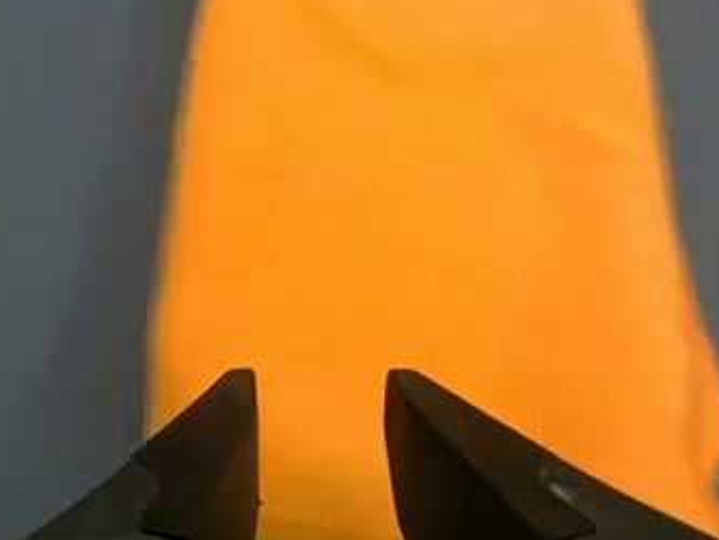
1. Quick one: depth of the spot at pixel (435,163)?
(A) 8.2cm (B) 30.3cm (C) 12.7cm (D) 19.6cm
D
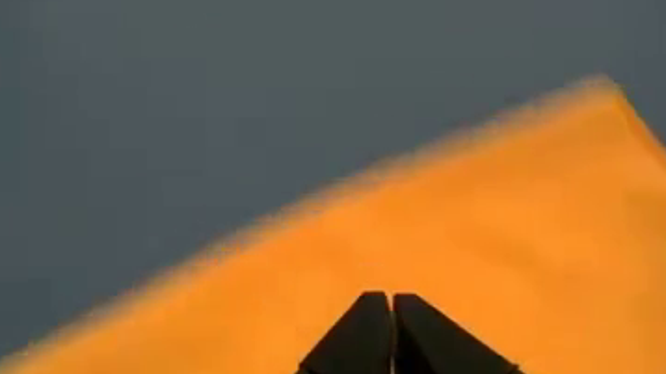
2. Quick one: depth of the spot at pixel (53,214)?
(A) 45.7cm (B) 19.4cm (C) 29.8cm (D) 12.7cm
C
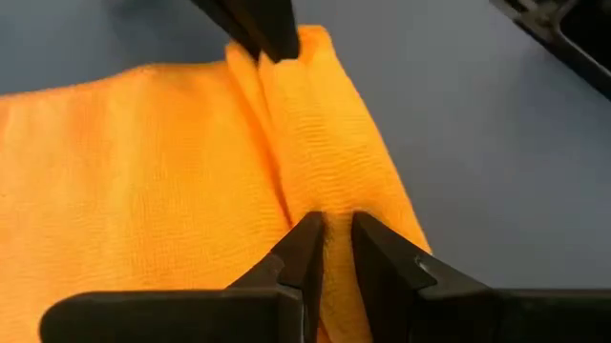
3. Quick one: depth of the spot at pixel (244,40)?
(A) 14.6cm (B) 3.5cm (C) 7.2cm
A
